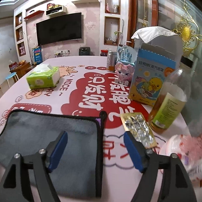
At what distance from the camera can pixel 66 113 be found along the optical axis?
0.259 meters

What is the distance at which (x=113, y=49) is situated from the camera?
1729 millimetres

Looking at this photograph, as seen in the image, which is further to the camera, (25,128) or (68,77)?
(68,77)

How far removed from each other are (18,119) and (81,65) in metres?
0.478

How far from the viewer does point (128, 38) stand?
1.162 m

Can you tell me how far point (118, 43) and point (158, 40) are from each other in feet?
5.286

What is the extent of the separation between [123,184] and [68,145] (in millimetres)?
140

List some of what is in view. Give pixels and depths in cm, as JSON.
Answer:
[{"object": "pink toy", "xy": [123, 73], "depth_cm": 37.4}, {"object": "snow globe", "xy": [124, 54], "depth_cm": 42.0}, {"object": "bottle", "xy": [166, 106], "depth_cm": 17.3}, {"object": "foil blister pack", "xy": [138, 129], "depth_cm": 22.3}, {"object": "blue carton", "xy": [151, 84], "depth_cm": 26.2}]

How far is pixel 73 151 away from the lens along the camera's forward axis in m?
0.166

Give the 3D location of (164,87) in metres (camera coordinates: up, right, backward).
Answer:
(0.033, 0.144, -0.179)

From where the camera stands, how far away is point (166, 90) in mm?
172

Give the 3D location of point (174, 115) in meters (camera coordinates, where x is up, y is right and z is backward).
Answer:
(-0.030, 0.173, -0.171)

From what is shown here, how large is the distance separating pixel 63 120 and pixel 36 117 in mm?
86

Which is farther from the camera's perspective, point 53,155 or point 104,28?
point 104,28

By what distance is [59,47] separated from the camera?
179.0 cm

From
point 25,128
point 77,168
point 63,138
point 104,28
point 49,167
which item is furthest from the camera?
point 104,28

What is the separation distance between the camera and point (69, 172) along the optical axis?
12.5 cm

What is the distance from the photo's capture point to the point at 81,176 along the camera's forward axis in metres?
0.122
